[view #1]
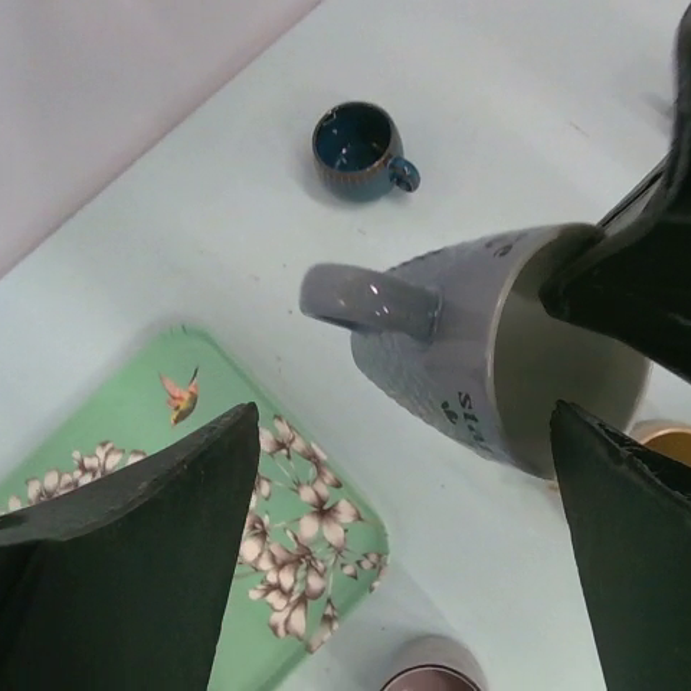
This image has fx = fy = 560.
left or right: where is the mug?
Right.
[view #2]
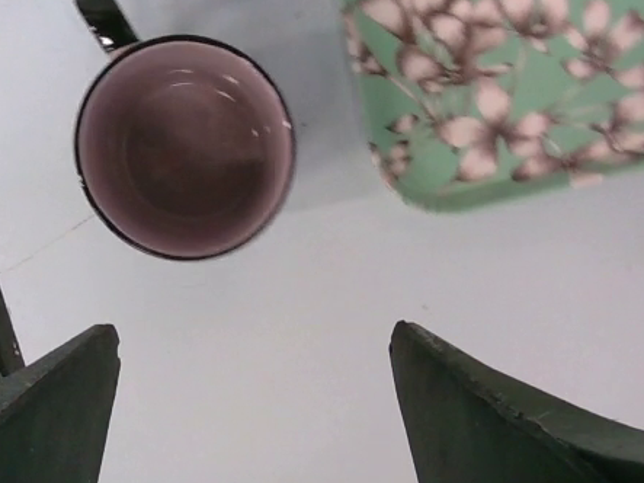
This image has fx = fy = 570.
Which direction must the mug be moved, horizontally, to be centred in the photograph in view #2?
Right.
